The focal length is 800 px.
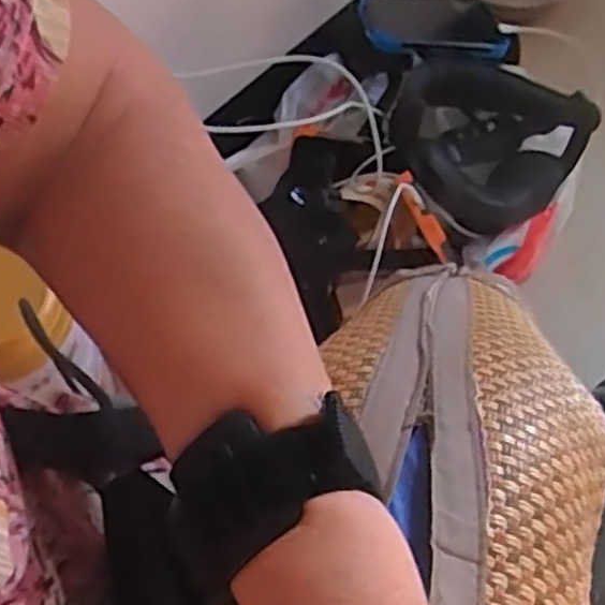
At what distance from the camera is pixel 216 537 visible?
21.0 cm

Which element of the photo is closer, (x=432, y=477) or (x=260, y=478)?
(x=260, y=478)

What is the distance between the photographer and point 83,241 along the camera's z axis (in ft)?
0.754

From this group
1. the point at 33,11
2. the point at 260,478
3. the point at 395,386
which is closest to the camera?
the point at 260,478

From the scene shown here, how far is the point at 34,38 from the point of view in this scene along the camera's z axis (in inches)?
8.72

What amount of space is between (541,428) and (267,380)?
0.371 ft

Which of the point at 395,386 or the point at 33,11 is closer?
the point at 33,11

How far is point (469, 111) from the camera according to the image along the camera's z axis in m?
0.851

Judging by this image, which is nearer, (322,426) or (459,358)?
(322,426)

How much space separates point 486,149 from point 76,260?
67.9 centimetres

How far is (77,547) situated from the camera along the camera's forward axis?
26.9 cm

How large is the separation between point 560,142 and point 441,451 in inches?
27.22

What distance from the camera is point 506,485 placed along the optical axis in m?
0.257

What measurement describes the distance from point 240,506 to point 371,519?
0.110 feet

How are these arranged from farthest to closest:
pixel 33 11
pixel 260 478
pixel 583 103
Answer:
1. pixel 583 103
2. pixel 33 11
3. pixel 260 478

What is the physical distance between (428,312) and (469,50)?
55.9 cm

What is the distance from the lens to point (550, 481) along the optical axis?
0.865ft

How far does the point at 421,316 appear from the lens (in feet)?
1.095

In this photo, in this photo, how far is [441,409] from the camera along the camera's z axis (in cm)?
27.3

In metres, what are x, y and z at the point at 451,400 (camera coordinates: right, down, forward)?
(0.052, 0.034, 0.277)

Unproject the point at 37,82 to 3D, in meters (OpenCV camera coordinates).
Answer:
(-0.073, -0.061, 0.222)

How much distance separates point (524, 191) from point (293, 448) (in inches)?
24.71

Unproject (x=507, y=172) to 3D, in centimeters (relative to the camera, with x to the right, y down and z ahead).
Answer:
(20.4, -12.9, 79.1)
